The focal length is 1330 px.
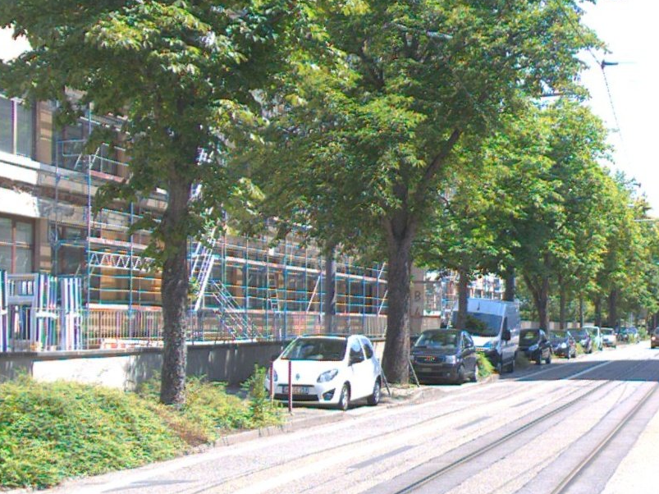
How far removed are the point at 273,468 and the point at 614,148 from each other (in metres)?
50.0

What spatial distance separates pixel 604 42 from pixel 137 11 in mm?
12975

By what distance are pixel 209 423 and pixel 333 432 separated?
2048 millimetres

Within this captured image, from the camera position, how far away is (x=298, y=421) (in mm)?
22392

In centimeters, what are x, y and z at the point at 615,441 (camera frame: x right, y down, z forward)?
(390, 252, 1774)

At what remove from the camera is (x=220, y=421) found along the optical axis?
66.0 ft

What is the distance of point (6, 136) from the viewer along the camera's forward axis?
44.3 metres

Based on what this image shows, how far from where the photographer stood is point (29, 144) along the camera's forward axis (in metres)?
43.8

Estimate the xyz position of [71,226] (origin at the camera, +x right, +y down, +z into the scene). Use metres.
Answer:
(-8.40, -0.62, 45.34)

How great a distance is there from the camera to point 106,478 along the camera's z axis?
15.0 m

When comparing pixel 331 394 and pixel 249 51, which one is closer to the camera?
pixel 249 51

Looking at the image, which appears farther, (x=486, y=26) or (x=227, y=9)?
(x=486, y=26)

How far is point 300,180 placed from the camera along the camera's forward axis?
28.8 meters

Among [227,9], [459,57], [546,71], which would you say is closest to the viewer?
[227,9]

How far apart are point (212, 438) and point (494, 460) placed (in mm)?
4958

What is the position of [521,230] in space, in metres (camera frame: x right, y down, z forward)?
(7.43, -0.61, 51.01)

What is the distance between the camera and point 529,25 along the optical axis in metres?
29.5

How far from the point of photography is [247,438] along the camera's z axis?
787 inches

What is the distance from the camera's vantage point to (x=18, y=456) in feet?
46.2

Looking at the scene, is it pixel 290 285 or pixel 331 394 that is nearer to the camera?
pixel 331 394

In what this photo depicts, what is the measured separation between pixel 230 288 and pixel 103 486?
46.4 meters

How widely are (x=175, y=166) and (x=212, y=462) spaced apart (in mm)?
5441

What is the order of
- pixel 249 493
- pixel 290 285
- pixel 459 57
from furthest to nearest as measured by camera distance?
pixel 290 285 → pixel 459 57 → pixel 249 493
